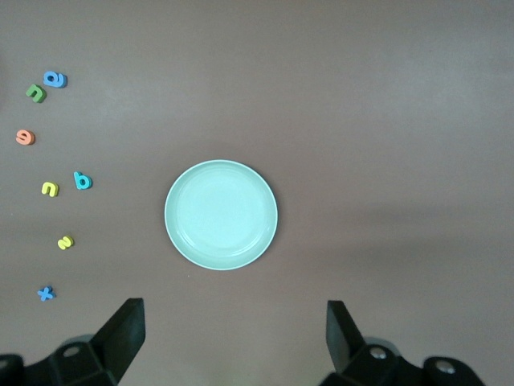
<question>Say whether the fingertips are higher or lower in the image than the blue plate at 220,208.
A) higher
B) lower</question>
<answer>B</answer>
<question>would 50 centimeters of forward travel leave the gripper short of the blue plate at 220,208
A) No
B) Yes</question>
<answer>A</answer>
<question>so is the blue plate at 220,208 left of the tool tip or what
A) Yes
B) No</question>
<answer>A</answer>
